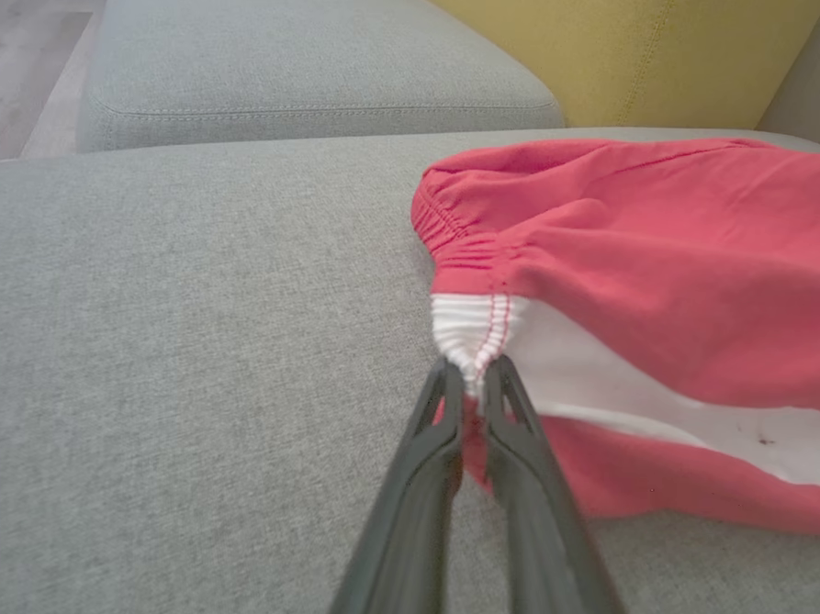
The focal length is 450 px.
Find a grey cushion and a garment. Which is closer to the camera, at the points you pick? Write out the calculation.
Grey cushion: pixel (244, 59), depth ≈ 45.2 cm
Garment: pixel (742, 295), depth ≈ 13.9 cm
Compare the depths: 13.9 < 45.2
Closer: garment
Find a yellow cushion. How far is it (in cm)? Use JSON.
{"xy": [657, 52], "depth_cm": 52.8}
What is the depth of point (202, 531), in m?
0.121
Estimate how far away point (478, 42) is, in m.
0.676
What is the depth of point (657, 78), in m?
0.550
